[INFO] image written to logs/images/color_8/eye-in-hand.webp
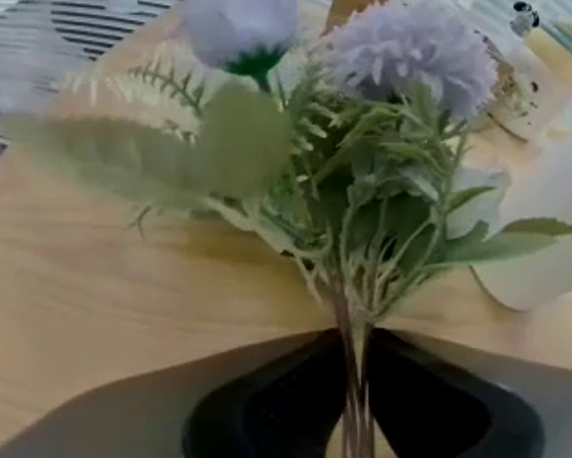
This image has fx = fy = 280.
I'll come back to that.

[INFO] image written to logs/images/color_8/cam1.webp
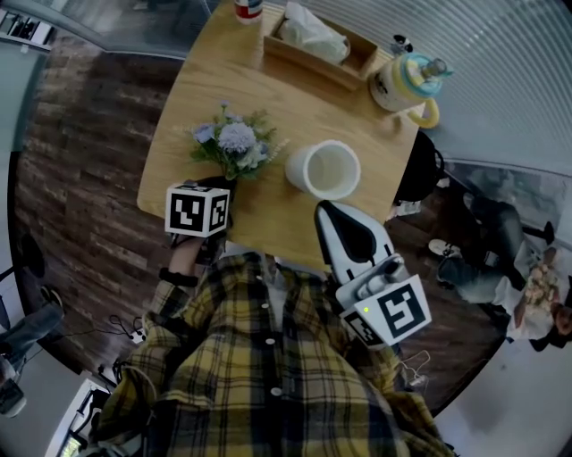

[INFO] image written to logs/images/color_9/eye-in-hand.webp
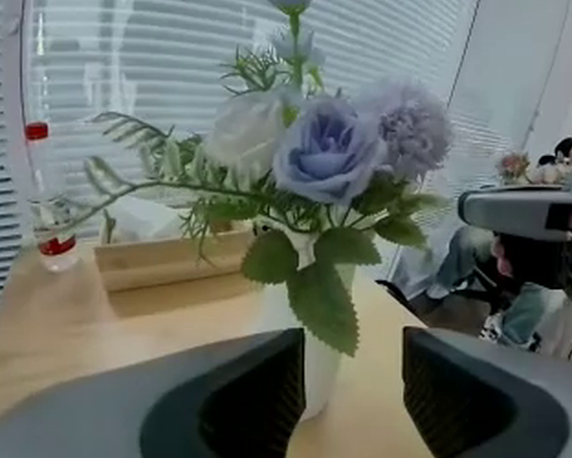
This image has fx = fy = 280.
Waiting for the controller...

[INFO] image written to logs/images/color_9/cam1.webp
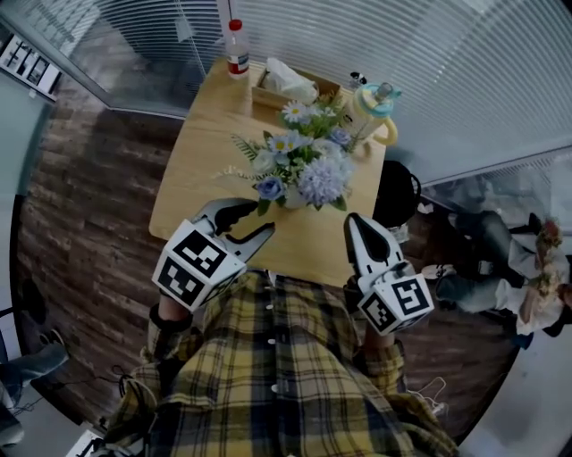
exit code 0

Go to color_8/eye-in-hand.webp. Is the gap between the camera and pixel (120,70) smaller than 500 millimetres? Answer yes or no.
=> yes
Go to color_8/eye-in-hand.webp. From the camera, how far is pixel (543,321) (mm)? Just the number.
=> 153
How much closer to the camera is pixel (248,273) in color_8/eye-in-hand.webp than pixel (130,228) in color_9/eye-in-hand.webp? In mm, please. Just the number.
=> 273
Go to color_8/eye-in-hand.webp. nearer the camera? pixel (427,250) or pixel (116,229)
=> pixel (427,250)
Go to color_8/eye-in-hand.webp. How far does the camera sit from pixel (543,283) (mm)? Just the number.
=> 122
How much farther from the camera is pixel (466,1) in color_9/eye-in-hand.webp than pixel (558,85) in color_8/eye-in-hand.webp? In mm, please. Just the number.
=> 326
